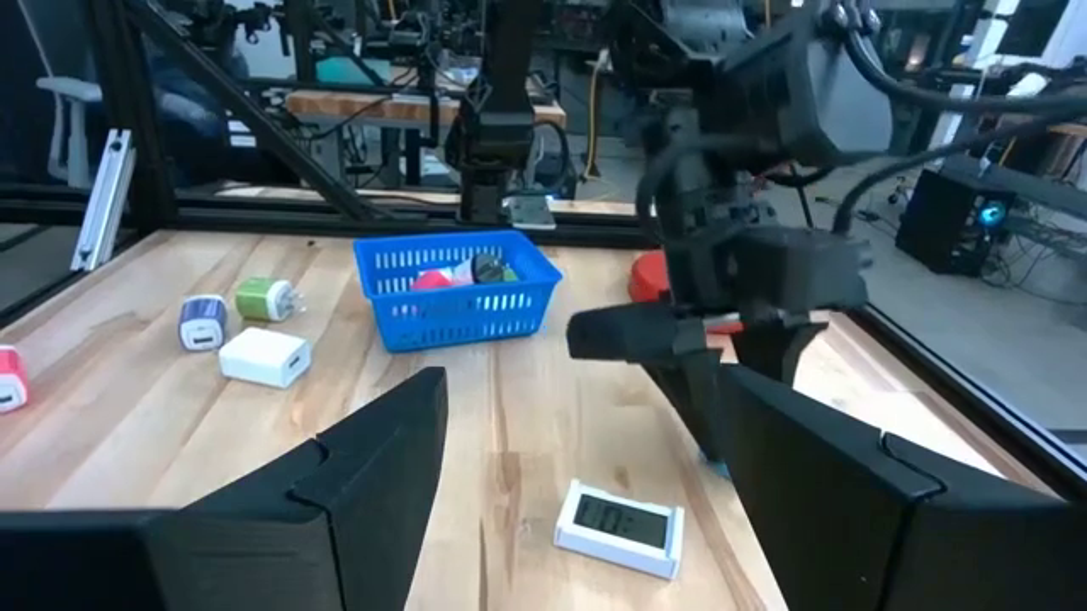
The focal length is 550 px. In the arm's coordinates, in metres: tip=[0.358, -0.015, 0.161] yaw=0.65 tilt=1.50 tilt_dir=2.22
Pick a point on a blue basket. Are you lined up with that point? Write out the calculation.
Blue basket: at (481, 313)
Going straight down, the gripper lands: below the picture
Gap right in the picture ≈ -0.052 m
Gap up in the picture ≈ 0.296 m
Picture right, in the arm's axes = (cos(yaw), sin(yaw)) = (cos(0.65), sin(0.65)) = (0.796, 0.605)
Picture up, in the arm's axes = (-sin(yaw), cos(yaw)) = (-0.605, 0.796)
Move = gap right * picture right + gap up * picture up = -0.052 * (0.796, 0.605) + 0.296 * (-0.605, 0.796) = (-0.220, 0.204) m
New position = tip + move = (0.358, -0.015) + (-0.220, 0.204) = (0.138, 0.189) m
Length of the move = sqrt((-0.220)^2 + 0.204^2) = 0.300 m
Lined up (within 0.02 m)? 0.300 >= 0.02, so no
